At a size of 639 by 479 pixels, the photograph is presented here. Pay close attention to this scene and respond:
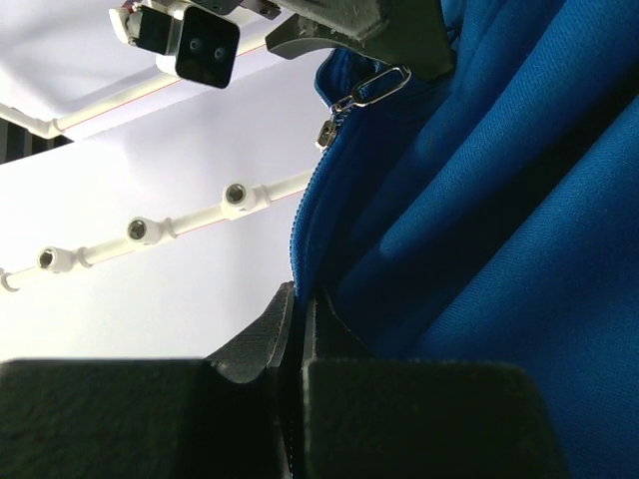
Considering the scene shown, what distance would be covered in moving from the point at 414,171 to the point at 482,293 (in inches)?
2.03

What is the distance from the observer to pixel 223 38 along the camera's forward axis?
0.789 feet

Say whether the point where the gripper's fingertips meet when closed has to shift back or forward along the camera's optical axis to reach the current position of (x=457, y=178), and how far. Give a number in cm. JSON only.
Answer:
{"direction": "back", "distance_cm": 2.3}

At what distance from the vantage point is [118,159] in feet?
2.98

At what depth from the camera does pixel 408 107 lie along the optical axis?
0.530ft

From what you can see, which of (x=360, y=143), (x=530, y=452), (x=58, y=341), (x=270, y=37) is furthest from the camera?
(x=58, y=341)

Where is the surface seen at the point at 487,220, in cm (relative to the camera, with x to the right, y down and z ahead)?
(5.8, -0.9, 13.8)

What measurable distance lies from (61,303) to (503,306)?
941 mm

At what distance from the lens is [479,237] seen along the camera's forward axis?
140 mm

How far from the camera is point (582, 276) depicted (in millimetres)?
118

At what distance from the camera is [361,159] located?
152 mm

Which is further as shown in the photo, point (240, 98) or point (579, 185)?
point (240, 98)

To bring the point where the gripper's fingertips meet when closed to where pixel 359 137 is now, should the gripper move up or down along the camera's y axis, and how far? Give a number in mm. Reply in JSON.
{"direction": "up", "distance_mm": 60}

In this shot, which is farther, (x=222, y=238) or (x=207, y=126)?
(x=207, y=126)

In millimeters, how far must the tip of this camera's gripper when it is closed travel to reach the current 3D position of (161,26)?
178

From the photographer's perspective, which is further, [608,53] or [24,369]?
[608,53]

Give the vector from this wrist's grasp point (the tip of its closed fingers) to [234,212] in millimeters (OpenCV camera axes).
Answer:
(-117, -64, 395)

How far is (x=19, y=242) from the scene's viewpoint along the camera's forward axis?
0.90 meters

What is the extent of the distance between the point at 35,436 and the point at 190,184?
2.889ft

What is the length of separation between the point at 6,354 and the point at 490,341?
1.01 metres

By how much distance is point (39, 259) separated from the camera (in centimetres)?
55.3

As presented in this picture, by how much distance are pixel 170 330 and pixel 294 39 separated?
680 mm

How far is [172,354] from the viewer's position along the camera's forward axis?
75.0 centimetres

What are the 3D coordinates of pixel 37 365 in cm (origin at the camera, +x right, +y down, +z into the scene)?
(-2.5, 1.1, 3.4)

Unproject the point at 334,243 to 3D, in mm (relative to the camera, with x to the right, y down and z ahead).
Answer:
(4, 0, 146)

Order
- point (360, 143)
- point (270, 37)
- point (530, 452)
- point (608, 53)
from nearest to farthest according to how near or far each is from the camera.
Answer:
1. point (530, 452)
2. point (608, 53)
3. point (360, 143)
4. point (270, 37)

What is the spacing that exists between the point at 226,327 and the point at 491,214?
679 millimetres
